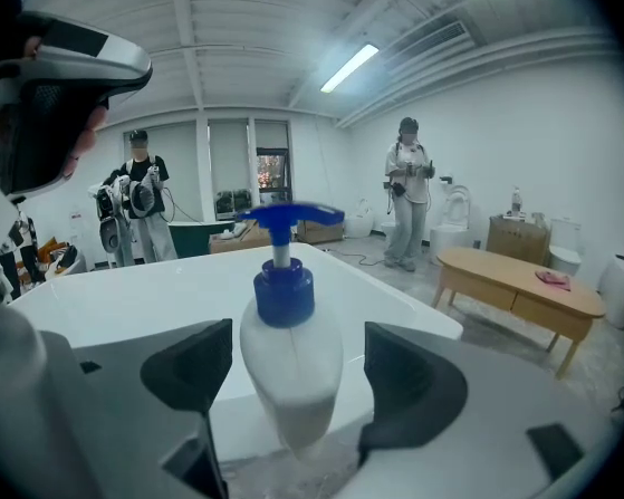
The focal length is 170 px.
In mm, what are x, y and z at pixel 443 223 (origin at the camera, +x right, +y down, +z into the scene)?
(1865, -336, 2055)

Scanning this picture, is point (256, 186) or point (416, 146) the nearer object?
point (416, 146)

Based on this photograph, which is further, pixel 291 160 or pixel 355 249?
pixel 291 160

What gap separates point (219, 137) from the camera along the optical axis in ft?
8.471

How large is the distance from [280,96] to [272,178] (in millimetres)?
1660

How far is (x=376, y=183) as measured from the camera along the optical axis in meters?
3.308

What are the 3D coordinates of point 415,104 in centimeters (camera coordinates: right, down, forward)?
(180.8, -239.3, 203.9)

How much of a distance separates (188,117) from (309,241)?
326.0 cm

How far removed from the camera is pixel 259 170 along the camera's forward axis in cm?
314.3

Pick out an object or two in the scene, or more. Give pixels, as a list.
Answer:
- wooden table (512, 282)
- white pump bottle (291, 354)

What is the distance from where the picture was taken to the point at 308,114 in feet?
9.993

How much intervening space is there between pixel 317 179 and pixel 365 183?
1.099m

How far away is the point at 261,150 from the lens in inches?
119.56

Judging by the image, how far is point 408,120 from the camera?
129.5 cm

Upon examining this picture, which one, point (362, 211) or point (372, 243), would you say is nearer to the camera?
point (372, 243)

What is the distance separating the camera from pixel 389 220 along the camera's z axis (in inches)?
127.52

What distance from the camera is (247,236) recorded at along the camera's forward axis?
1.539m

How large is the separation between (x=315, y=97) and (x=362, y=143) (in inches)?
56.20
